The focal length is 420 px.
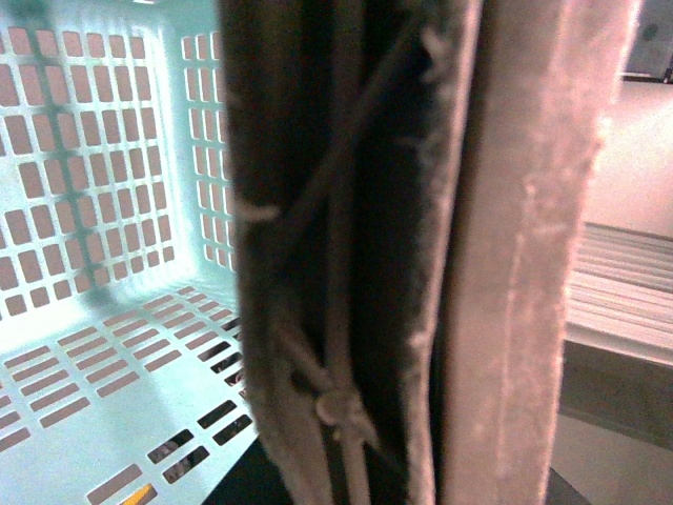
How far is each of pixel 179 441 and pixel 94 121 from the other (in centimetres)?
21.7

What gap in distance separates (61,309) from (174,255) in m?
0.092

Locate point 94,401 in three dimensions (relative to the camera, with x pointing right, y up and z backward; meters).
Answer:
(-0.145, -0.086, -0.249)

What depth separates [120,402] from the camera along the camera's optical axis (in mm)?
249

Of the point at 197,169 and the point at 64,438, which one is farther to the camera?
the point at 197,169

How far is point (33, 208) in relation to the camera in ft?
0.890

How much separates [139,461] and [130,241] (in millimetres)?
173

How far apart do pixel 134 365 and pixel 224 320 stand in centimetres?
6.9

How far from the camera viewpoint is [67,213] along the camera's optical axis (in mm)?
288

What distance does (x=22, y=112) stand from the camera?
25.3cm

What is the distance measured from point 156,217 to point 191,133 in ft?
0.242

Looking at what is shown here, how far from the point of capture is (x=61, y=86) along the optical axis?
0.264m

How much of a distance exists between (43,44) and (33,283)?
15.3 cm

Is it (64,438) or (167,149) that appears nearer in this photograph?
(64,438)

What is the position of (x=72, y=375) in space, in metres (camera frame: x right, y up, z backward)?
(-0.169, -0.075, -0.266)

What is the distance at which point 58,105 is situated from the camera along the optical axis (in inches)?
10.45

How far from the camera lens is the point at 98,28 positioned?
0.883ft

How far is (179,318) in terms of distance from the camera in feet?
1.043

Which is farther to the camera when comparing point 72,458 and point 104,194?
point 104,194

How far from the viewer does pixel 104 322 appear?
0.309 m

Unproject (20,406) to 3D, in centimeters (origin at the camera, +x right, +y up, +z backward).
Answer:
(-18.5, -8.7, -24.4)
